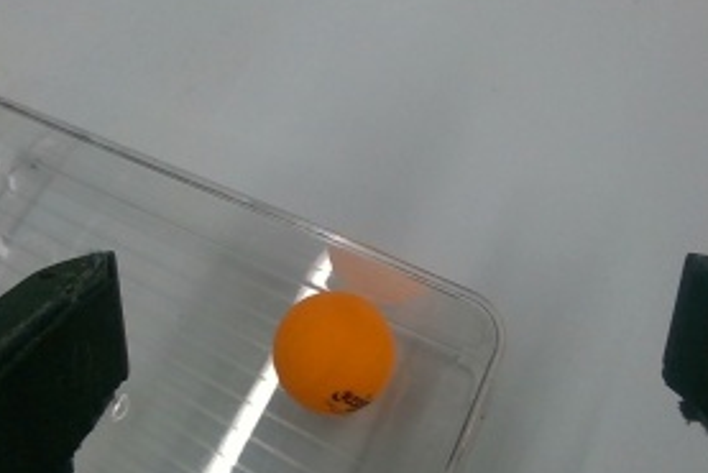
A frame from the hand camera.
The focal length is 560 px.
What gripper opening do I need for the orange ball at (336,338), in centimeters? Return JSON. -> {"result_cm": 3.9}
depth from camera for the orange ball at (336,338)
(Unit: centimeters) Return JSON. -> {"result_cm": 17.3}
